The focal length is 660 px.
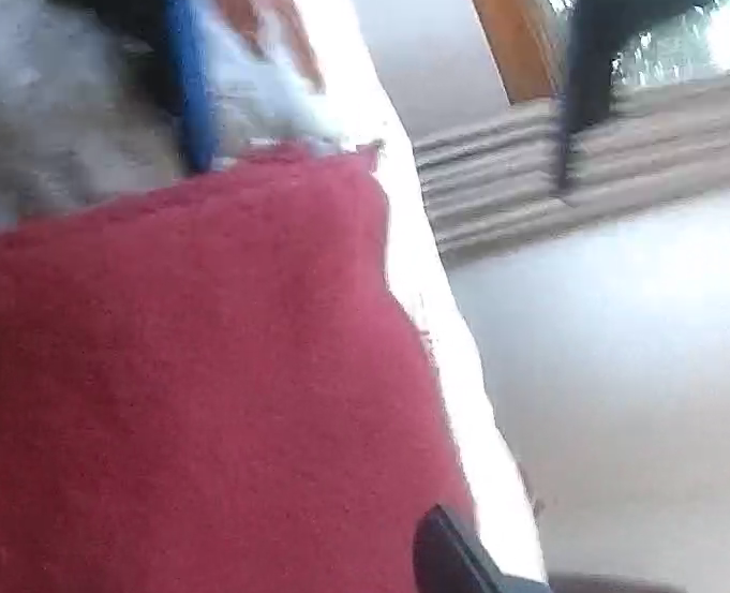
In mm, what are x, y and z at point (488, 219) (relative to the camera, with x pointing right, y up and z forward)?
(340, 207, 1761)

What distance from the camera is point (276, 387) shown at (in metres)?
0.147

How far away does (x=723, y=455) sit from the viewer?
5.964ft

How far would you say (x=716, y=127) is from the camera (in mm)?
1539

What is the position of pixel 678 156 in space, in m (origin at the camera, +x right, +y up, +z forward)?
(0.851, 0.369, 1.582)

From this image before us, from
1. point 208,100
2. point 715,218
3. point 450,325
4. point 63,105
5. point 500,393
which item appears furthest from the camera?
point 500,393

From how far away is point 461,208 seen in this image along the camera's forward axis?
5.798 ft

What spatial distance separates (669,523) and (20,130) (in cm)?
213.2

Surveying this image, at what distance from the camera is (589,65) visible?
15.1cm

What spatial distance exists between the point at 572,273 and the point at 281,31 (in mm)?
1718

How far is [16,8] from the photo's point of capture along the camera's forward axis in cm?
12.4

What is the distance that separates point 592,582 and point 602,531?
332 millimetres

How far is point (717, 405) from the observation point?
1.801 metres

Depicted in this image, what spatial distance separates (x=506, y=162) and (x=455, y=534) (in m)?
1.683

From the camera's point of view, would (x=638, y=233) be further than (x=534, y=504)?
No

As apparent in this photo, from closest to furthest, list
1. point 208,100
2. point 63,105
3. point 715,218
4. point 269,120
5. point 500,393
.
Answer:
1. point 63,105
2. point 208,100
3. point 269,120
4. point 715,218
5. point 500,393

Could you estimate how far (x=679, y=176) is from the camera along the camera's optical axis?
159.9cm

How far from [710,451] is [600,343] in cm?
52.2

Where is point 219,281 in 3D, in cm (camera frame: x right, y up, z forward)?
(-3.1, 0.3, 13.8)

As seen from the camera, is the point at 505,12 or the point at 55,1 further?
the point at 505,12

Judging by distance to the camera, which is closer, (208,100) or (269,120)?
(208,100)

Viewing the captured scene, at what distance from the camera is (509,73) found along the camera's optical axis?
1743 mm

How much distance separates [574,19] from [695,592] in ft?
6.130
